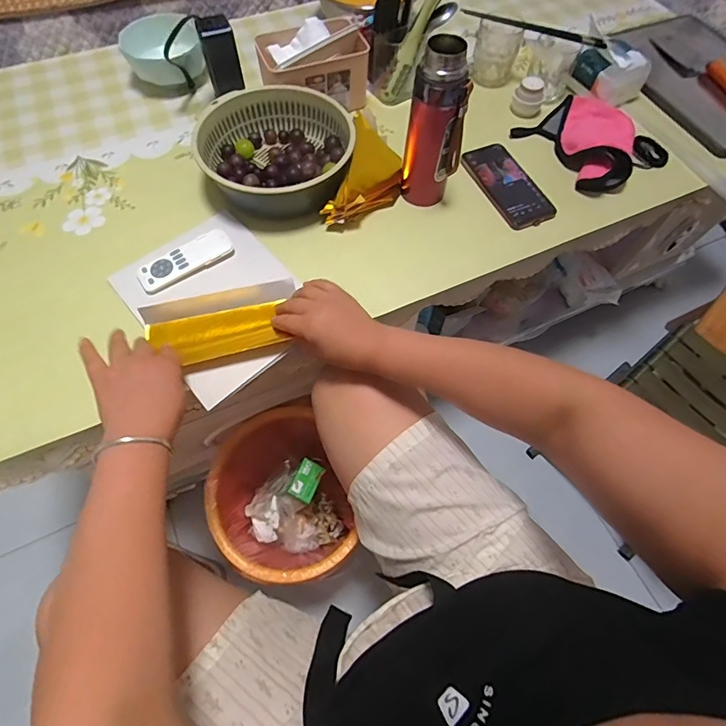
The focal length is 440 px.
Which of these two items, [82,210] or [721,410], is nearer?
[82,210]

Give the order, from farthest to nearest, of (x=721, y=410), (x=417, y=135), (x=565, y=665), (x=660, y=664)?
(x=721, y=410) > (x=417, y=135) > (x=565, y=665) > (x=660, y=664)

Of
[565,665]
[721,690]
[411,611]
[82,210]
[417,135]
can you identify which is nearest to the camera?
[721,690]

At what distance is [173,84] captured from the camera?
2.399 feet

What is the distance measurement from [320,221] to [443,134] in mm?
204

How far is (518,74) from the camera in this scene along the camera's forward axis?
0.78m

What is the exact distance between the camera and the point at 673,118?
73.6 centimetres

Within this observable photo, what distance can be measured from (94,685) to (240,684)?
18.6 cm

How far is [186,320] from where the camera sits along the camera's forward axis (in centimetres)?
54.5

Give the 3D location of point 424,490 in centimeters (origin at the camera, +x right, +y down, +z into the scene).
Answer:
(6.7, 13.7, 49.6)

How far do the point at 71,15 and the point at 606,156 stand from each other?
1.33m

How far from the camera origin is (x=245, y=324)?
1.816 ft

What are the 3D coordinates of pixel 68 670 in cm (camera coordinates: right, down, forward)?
(-18.1, 18.7, 28.6)

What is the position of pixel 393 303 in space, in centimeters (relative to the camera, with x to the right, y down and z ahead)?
(4.4, -9.0, 64.6)

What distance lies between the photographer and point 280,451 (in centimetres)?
79.5

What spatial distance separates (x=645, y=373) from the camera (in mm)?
802

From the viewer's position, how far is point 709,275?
3.620ft

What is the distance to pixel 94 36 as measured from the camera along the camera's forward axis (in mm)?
1101

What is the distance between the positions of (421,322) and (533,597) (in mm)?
566

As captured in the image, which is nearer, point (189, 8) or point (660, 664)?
point (660, 664)

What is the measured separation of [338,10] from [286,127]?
0.993 ft

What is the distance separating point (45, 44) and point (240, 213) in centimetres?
99.5

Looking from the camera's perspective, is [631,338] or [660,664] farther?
[631,338]
